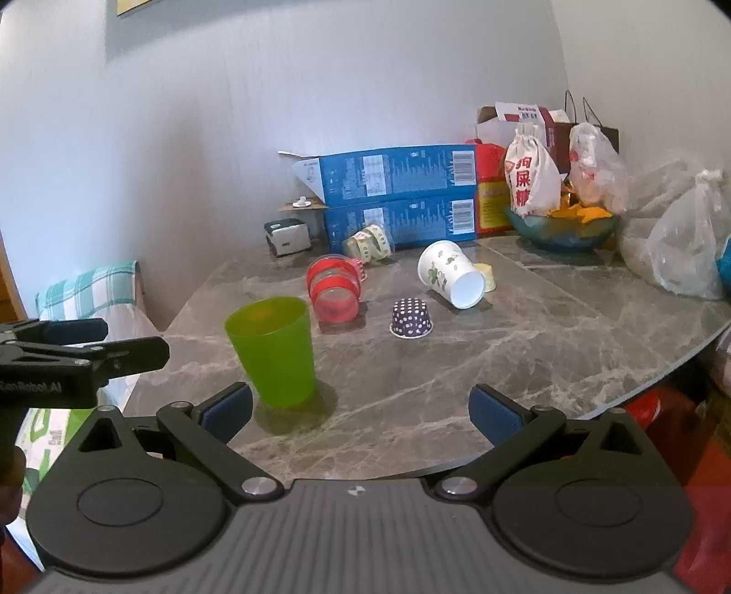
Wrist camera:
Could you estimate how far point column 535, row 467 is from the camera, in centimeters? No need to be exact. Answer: 6 centimeters
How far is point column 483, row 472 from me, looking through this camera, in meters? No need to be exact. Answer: 0.06 meters
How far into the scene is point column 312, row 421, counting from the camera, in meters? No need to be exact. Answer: 0.27 meters
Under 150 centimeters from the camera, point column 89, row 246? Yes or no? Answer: yes
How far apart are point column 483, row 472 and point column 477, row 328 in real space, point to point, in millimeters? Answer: 331 millimeters
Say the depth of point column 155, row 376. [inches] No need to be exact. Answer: 14 inches
